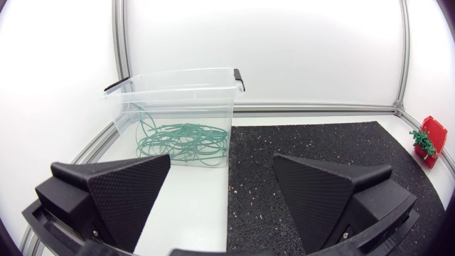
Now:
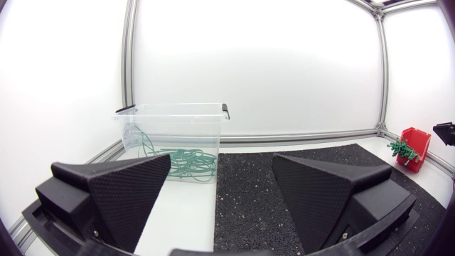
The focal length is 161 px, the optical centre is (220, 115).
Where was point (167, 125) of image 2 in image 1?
[164, 103]
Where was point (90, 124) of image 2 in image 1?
[81, 107]
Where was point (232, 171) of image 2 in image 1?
[246, 150]
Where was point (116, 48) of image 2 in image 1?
[106, 15]
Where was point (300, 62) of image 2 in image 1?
[322, 23]
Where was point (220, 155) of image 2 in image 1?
[232, 129]
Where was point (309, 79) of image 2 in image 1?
[331, 43]
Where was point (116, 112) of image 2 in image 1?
[105, 90]
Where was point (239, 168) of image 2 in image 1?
[254, 146]
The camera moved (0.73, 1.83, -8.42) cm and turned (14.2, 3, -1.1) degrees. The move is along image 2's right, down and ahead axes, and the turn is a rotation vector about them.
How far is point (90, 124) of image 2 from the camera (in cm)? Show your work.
Match in image 1: (81, 107)
Lens distortion: too large to triangulate
Depth ≈ 37.7 cm
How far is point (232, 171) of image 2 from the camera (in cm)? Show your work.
Match in image 1: (246, 150)
Lens distortion: small
Without the rotation = (246, 150) rotated by (-14.2, -3, 1.1) degrees = (238, 195)
Disparity in y = 195 - 171 = 24 px
Pixels from centre = 195 - 115 = 80 px
Depth = (focal length × move down - pixels from centre × move ahead) / disparity = (161 × 1.83 - 80 × (-8.42)) / 24 = (294.63 - (-673.6)) / 24 = 968.23 / 24 = 40.3 cm
